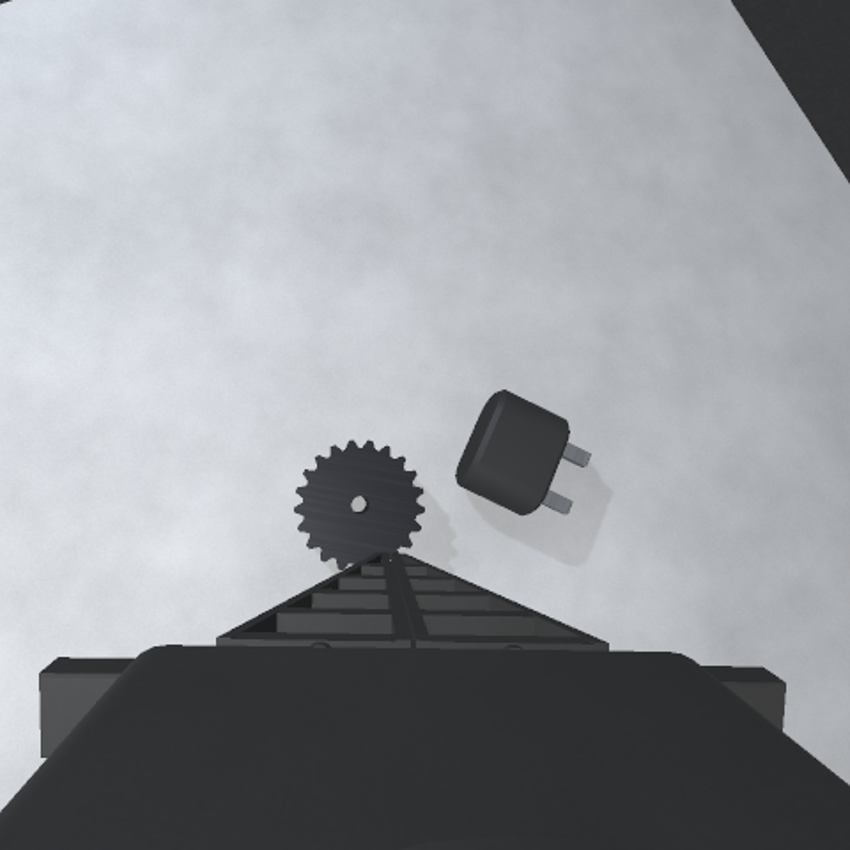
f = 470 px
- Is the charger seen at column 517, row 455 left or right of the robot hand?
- right
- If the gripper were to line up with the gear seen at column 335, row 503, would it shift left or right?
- left
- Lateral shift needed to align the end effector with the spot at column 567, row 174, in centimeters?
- right by 9.2 cm
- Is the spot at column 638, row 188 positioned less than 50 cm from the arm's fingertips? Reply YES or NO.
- YES
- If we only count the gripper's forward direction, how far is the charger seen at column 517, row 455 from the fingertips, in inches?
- 0.9 in
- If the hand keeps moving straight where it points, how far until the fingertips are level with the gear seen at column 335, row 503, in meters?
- 0.021 m
